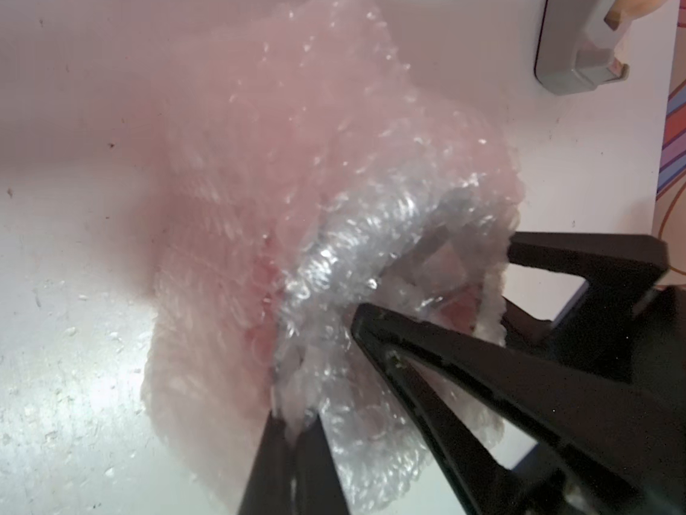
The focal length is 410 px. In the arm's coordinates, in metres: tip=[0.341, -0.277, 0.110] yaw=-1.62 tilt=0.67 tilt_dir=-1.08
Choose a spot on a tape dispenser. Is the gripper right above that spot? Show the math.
Tape dispenser: at (578, 37)
Spot straight below the gripper: (164, 306)
Gap right in the picture ≈ 0.281 m
Gap up in the picture ≈ 0.129 m
Picture right, in the arm's axes = (cos(yaw), sin(yaw)) = (cos(-1.62), sin(-1.62)) = (-0.049, -0.999)
Picture up, in the arm's axes = (-sin(yaw), cos(yaw)) = (0.999, -0.049)
Move = gap right × picture right + gap up × picture up = 0.281 × (-0.049, -0.999) + 0.129 × (0.999, -0.049) = (0.115, -0.287) m
Target = tip + move = (0.341, -0.277) + (0.115, -0.287) = (0.456, -0.564) m
Distance to move = √(0.115² + (-0.287)²) = 0.309 m
Lined up (within 0.02 m)? 0.309 ≥ 0.02, so no
